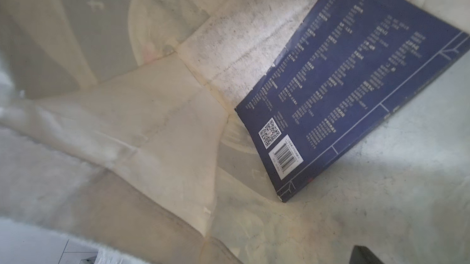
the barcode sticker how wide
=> 2.7 centimetres.
